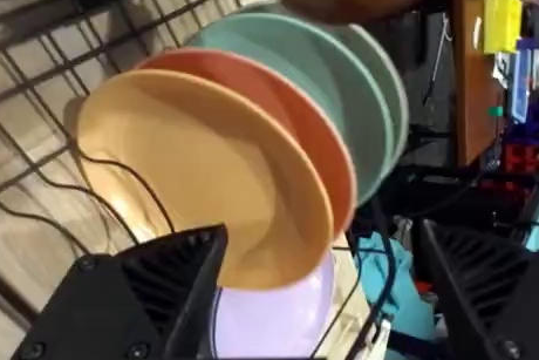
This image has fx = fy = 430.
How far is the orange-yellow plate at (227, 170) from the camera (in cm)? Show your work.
Physical size ≈ 16.2 cm
Edges: (118, 75), (314, 268)
Size in pixels = √((314 - 118)² + (268 - 75)²) = 275 px
Depth = focal length · physical size / size in pixels = 430 · 16.2 / 275 = 25.3 cm
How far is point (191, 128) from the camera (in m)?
0.251
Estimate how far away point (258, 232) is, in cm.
29.6
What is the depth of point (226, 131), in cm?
24.6
